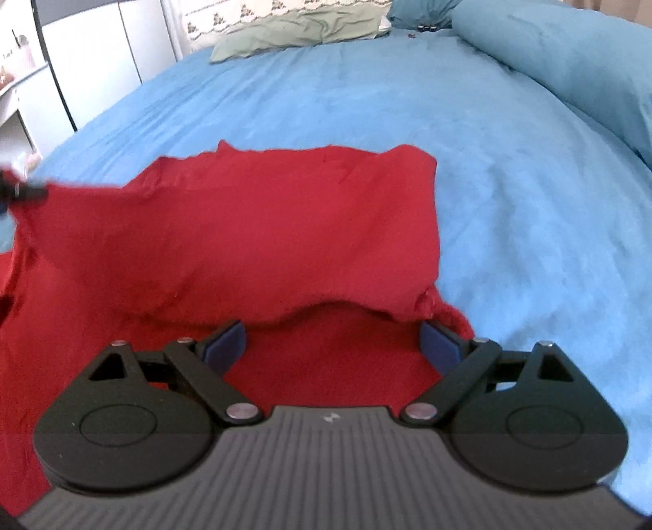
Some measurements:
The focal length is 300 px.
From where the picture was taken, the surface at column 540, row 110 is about 31 cm away.
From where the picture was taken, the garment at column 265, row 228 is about 18 cm away.
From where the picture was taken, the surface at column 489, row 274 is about 16 cm away.
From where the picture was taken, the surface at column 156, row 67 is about 111 cm away.
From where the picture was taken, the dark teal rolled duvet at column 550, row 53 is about 31 cm away.
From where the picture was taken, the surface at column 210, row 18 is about 99 cm away.
